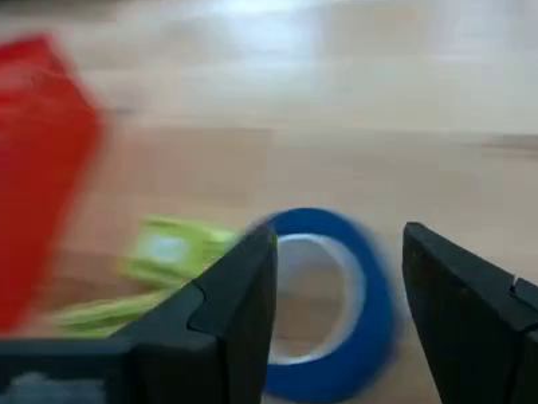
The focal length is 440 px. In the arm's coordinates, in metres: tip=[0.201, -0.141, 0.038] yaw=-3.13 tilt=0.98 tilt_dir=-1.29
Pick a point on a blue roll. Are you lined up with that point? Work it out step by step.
Blue roll: at (317, 304)
Going straight down, the gripper lands at: (390, 300)
Error right in the picture ≈ -0.028 m
Error up in the picture ≈ 0.002 m
Picture right, in the arm's axes = (cos(yaw), sin(yaw)) = (cos(-3.13), sin(-3.13)) = (-1.000, -0.012)
Picture up, in the arm's axes = (-sin(yaw), cos(yaw)) = (0.012, -1.000)
Move = error right × picture right + error up × picture up = -0.028 × (-1.000, -0.012) + 0.002 × (0.012, -1.000) = (0.028, -0.002) m
Goal = tip + move = (0.201, -0.141) + (0.028, -0.002) = (0.229, -0.143) m
Length of the move = √(0.028² + (-0.002)²) = 0.028 m
Lined up (within 0.02 m)? 0.028 ≥ 0.02, so no
